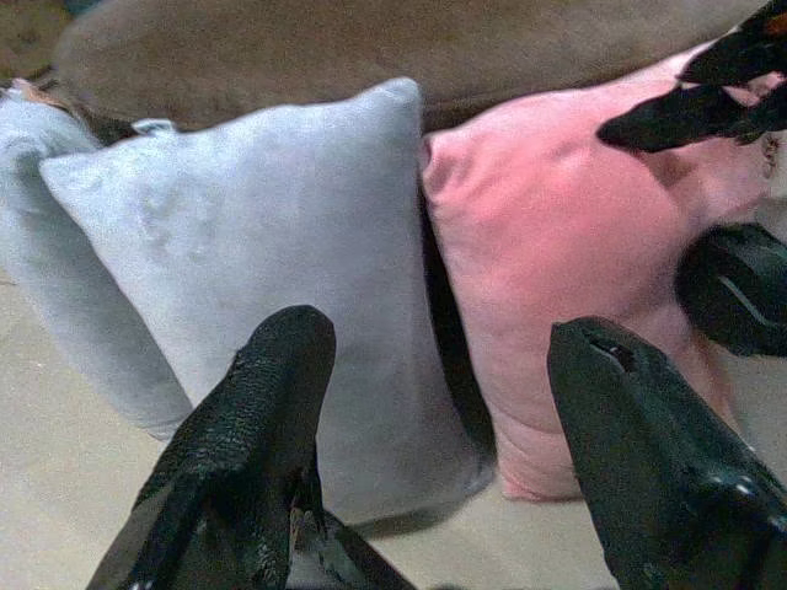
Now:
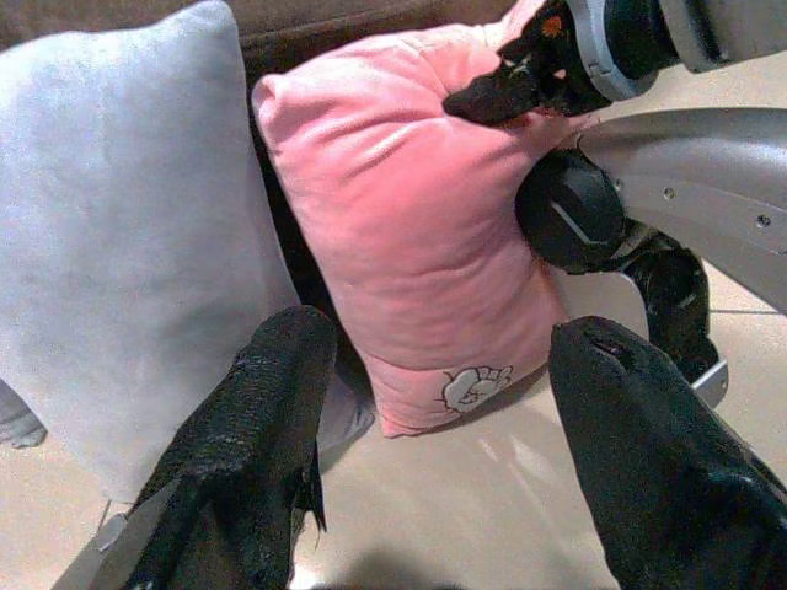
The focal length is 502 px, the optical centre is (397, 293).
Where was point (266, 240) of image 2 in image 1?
[417, 289]
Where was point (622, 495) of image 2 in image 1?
on the gripper
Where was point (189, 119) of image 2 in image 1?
[370, 179]
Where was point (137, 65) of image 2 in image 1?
[335, 132]
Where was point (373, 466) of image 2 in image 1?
[487, 526]
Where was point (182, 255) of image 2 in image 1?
[346, 296]
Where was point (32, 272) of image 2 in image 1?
[226, 299]
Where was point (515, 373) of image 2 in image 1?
hidden
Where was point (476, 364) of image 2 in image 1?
hidden
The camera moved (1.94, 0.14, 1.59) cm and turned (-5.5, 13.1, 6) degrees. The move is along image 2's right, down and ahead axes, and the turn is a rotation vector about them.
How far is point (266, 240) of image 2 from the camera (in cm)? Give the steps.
In image 1: (417, 289)
Lens distortion: small
With the camera's turn undone = (417, 289) rotated by (5.5, -13.1, -6) degrees = (298, 244)
Shift in x = 298 - 266 = 32 px
Pixels from centre = 298 - 397 = -99 px
Depth = (focal length · move right - pixels from centre · move ahead) / shift = (502 · 1.94 - (-99) · 1.59) / 32 = (973.88 - (-157.41)) / 32 = 1131.29 / 32 = 35.4 cm
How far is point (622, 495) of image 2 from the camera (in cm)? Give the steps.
In image 1: it moves with the camera, so can't triangulate
Estimated depth ≈ 7.3 cm
